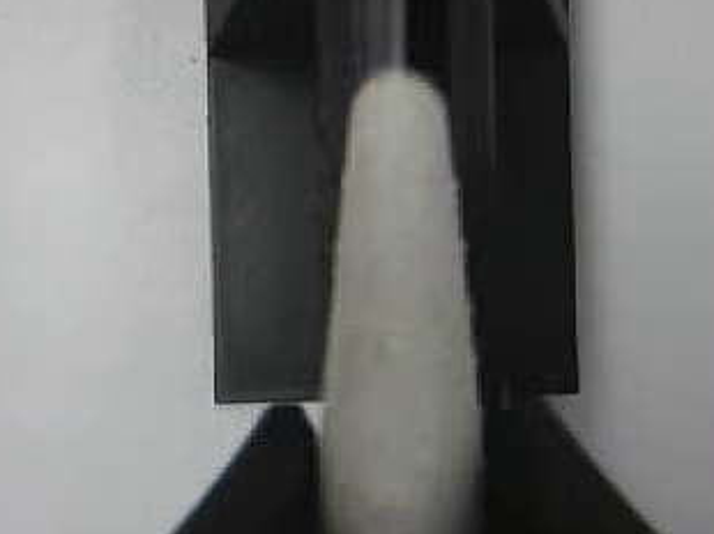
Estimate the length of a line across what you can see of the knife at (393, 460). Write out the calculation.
Physical size ≈ 1.6 cm
Edge pixels: (316, 460), (484, 460)
Size in the image = 484 − 316 = 168 px
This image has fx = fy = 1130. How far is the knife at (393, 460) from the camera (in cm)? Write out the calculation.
Depth = focal length × physical size / size in the image = 1130 × 1.6 / 168 = 10.8 cm
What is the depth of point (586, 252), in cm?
25.3
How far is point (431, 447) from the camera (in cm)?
10.4
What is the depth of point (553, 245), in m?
0.248
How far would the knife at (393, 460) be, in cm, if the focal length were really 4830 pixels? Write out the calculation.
Depth = focal length × physical size / size in the image = 4830 × 1.6 / 168 = 46.0 cm
